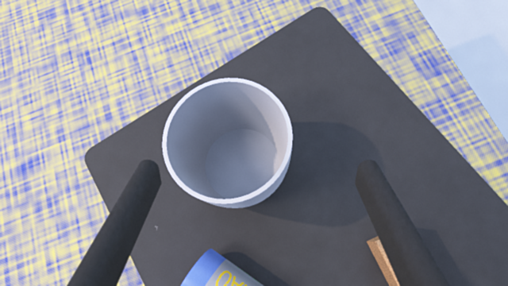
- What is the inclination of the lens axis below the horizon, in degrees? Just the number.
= 72
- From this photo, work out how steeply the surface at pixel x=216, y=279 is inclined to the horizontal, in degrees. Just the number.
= 28
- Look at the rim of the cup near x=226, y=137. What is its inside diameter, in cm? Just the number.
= 8.3
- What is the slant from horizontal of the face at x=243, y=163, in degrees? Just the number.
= 0
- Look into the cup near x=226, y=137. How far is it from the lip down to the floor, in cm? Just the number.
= 8.0
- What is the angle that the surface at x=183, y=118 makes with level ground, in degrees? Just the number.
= 89
